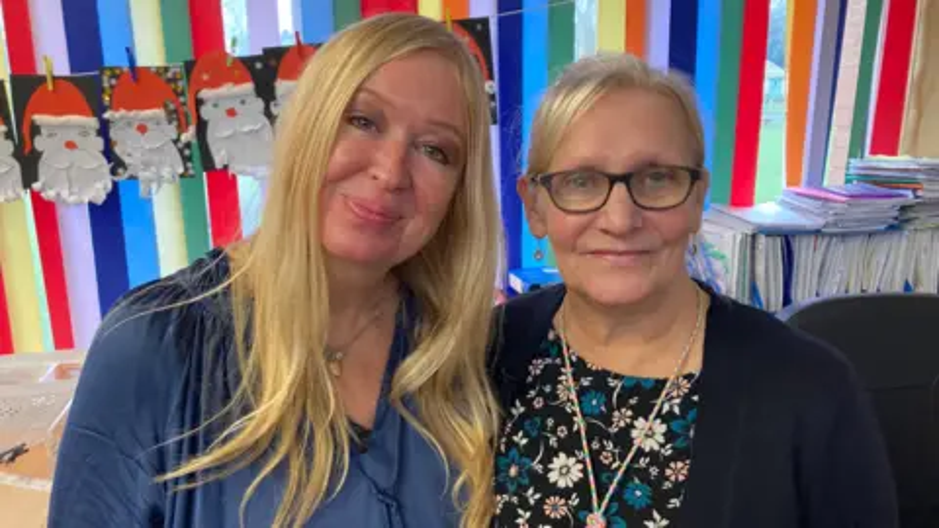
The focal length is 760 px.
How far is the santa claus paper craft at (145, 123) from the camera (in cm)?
226.8
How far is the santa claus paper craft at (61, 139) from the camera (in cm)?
223.6
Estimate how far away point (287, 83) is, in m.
2.27
